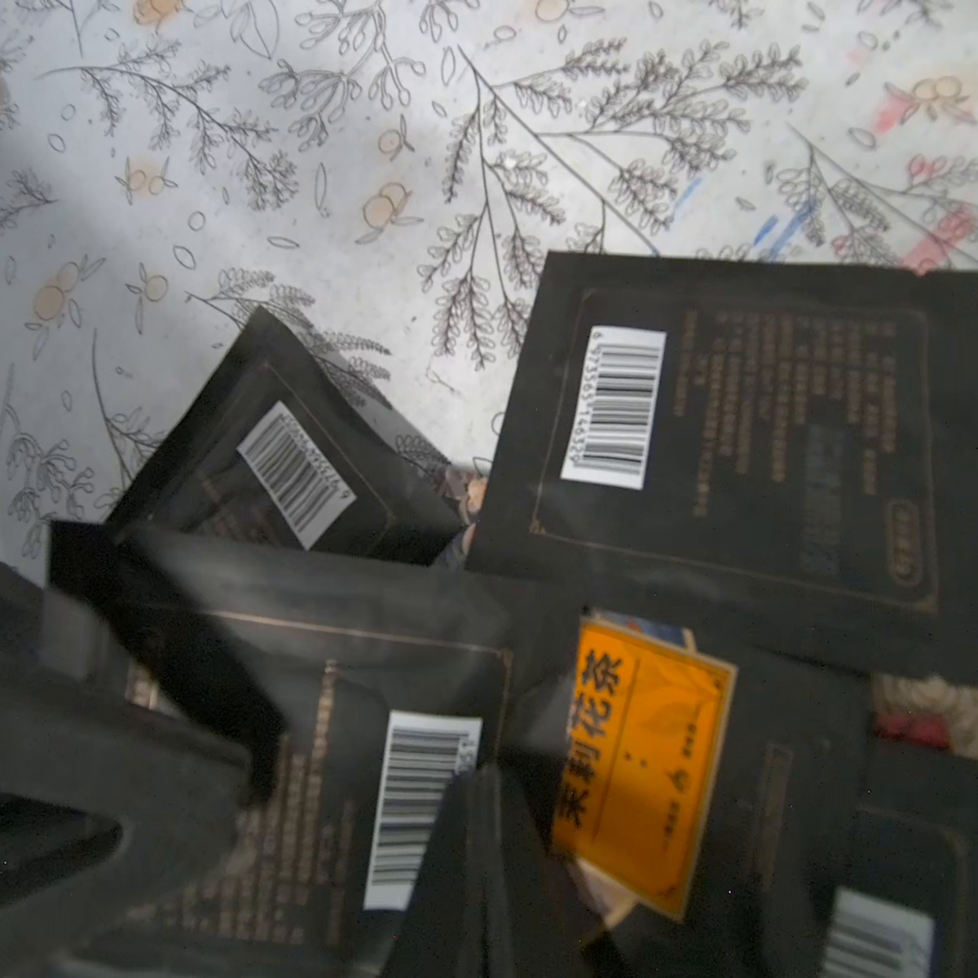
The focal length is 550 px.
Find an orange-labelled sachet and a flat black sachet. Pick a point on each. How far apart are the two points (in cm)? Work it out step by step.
Orange-labelled sachet: at (638, 763), depth ≈ 9.1 cm
Flat black sachet: at (746, 459), depth ≈ 10.5 cm
Offset in the image plane ≈ 5.4 cm
Depth offset = 10.5 − 9.1 = 1.4 cm
Total distance = √(offset in the image plane² + depth offset²) = √(5.4² + 1.4²) = 5.6 cm
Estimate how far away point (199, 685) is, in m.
0.099
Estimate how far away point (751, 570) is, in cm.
9.8
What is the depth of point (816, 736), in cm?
8.8
